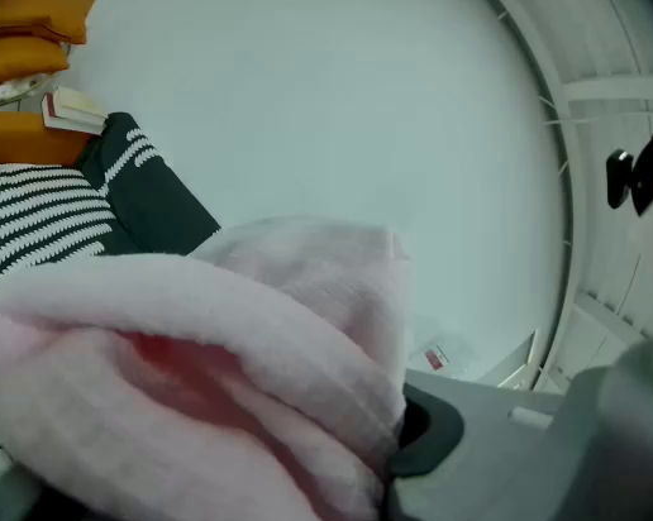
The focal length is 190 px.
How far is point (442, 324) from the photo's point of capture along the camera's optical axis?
1.124m

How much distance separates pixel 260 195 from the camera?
705 mm

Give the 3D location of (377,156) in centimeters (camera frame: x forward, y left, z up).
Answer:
(72.4, -21.1, 42.7)

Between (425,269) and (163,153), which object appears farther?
(425,269)

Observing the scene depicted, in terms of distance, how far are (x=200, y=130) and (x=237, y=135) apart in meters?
0.154

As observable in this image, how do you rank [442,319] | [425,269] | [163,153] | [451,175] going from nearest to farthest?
[163,153]
[451,175]
[425,269]
[442,319]

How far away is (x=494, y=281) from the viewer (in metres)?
1.089

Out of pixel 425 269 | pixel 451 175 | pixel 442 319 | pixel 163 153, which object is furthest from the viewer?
pixel 442 319

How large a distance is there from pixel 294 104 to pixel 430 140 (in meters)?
0.596

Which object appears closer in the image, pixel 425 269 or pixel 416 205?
pixel 416 205

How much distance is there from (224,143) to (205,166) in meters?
0.115

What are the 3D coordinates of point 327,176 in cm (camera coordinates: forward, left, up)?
(72.3, -0.5, 33.2)

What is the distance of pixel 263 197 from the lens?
712 mm

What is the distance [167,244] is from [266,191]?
451 millimetres

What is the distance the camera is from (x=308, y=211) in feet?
2.491

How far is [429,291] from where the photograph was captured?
3.303ft

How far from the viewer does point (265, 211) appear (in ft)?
2.398

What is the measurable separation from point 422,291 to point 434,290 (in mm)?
89

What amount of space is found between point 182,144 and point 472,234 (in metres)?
1.446

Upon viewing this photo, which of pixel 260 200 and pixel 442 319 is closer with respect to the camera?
pixel 260 200

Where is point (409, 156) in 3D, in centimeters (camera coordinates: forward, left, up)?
(74.1, -35.7, 44.9)

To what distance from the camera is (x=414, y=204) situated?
32.20 inches

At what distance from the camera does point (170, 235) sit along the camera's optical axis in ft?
2.025
